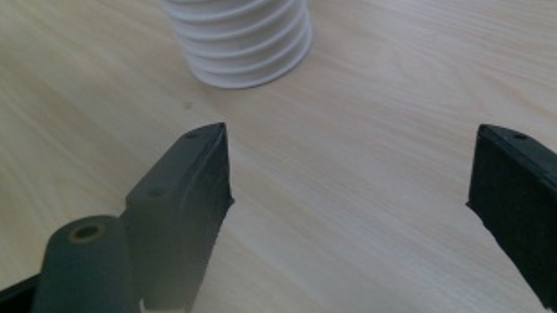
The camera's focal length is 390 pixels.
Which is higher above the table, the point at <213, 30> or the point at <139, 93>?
The point at <213, 30>
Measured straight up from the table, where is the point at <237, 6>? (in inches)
About 2.2 in
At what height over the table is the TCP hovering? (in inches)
About 2.9 in
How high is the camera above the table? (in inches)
About 6.4 in
